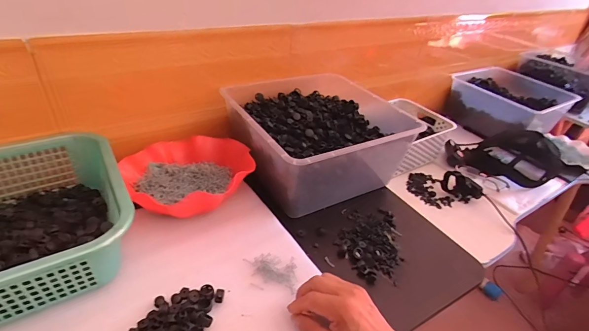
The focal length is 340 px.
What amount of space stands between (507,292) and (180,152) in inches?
59.96

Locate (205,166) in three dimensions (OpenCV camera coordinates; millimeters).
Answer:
(-169, 1, 640)

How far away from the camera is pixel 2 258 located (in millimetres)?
413

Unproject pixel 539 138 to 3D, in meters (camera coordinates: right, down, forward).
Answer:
(0.664, -0.073, 0.913)

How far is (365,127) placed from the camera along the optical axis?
74.1 centimetres

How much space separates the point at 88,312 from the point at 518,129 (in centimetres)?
109.8

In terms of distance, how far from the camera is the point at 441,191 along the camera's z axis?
0.873 m

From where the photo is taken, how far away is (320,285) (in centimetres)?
40.9

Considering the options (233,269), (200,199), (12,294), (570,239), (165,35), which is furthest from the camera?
(570,239)

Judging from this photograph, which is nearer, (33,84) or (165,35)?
(33,84)

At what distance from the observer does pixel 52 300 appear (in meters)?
0.402

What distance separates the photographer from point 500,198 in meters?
0.887

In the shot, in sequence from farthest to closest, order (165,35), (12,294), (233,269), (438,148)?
1. (438,148)
2. (165,35)
3. (233,269)
4. (12,294)

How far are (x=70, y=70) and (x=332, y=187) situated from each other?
1.527 feet

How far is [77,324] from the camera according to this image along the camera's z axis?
398 millimetres

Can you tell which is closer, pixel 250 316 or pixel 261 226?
pixel 250 316

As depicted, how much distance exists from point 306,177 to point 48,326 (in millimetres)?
374

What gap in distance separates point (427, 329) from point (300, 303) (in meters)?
1.163

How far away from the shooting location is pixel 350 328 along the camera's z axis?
0.365 metres

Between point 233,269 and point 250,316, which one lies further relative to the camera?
point 233,269

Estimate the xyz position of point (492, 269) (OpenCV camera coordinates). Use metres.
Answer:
(0.848, 0.447, 1.445)

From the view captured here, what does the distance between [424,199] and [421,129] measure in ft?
0.990

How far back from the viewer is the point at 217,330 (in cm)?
41.3
